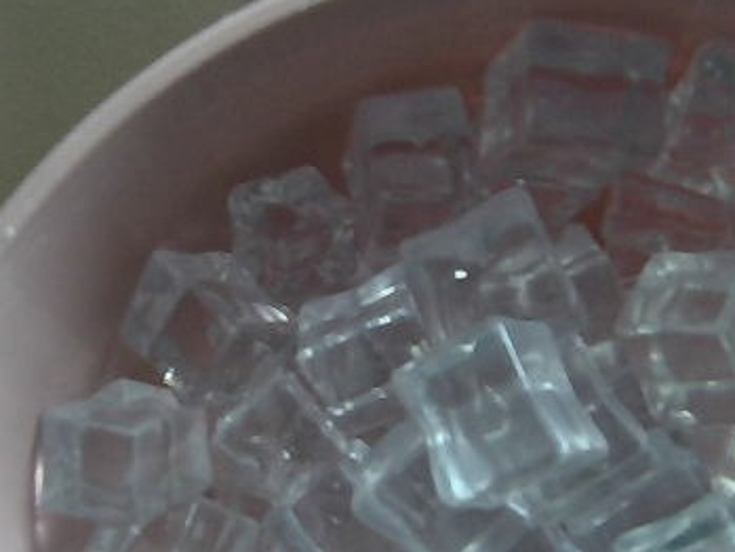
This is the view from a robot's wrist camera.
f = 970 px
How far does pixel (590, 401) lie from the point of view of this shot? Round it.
17 centimetres
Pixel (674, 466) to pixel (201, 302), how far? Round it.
9 centimetres
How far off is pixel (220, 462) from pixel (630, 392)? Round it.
8 centimetres
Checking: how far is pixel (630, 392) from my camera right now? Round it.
17 centimetres
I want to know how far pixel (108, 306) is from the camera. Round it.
17 centimetres
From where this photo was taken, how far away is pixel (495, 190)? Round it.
17 centimetres
